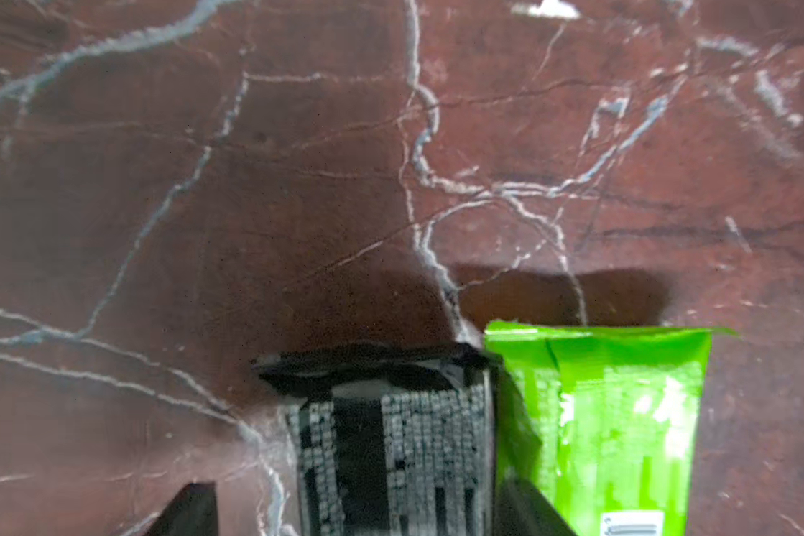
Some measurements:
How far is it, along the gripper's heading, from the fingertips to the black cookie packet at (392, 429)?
That'd be 1.2 centimetres.
